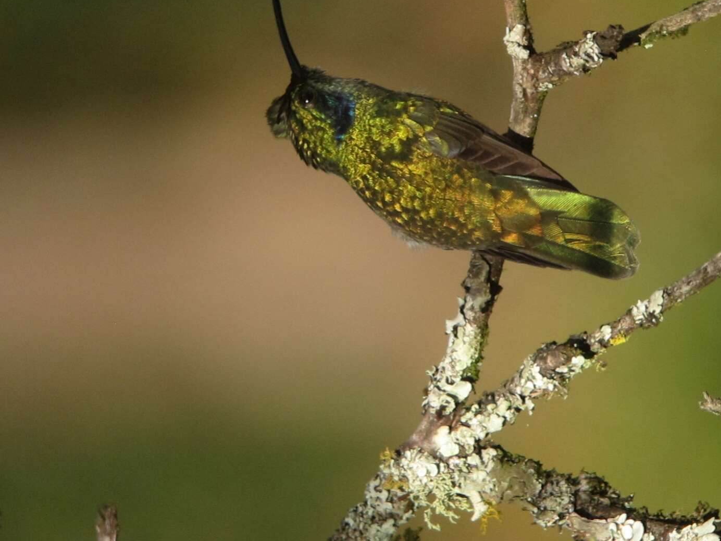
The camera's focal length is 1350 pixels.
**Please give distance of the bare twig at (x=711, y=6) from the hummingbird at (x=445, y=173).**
about 0.068 m

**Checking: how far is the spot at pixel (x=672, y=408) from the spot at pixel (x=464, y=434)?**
about 0.094 m

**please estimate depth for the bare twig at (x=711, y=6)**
about 0.275 m

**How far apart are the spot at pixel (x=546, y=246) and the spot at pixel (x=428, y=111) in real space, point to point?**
about 0.043 m

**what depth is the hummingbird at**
about 0.298 m

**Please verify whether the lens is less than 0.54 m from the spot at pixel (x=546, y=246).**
yes

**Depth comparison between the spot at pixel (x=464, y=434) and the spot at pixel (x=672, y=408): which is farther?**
the spot at pixel (x=672, y=408)

